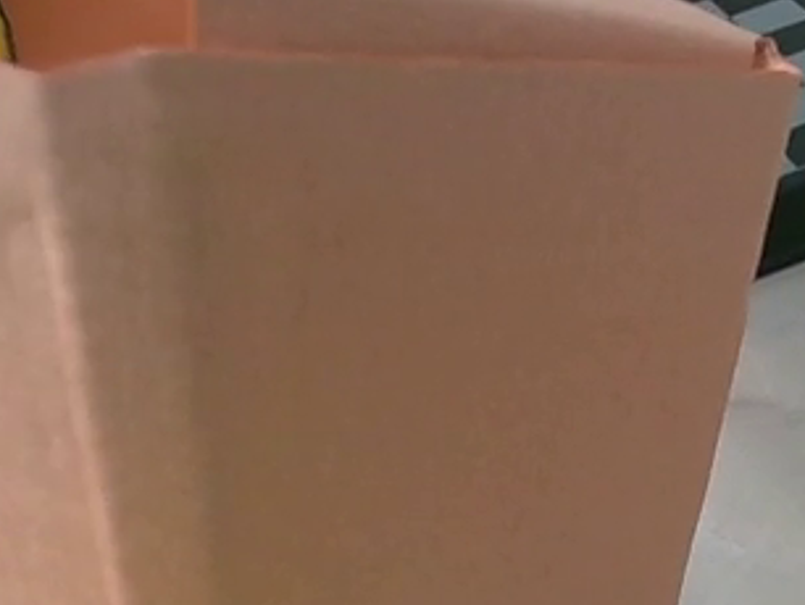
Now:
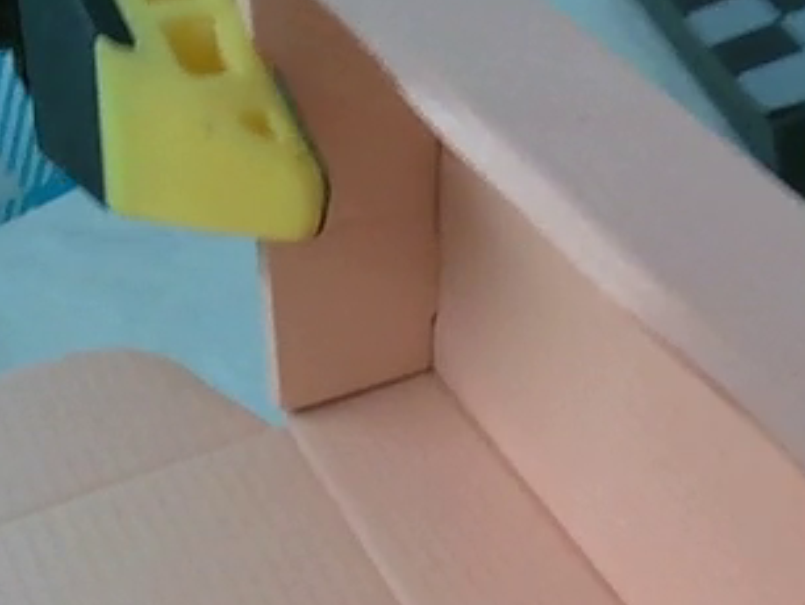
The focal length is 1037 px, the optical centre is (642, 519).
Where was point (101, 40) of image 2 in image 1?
moved
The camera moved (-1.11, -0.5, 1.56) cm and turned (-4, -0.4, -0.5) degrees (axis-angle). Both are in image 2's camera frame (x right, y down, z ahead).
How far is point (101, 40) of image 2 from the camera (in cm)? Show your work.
Match in image 1: it moved, so can't triangulate
Depth: about 16.0 cm
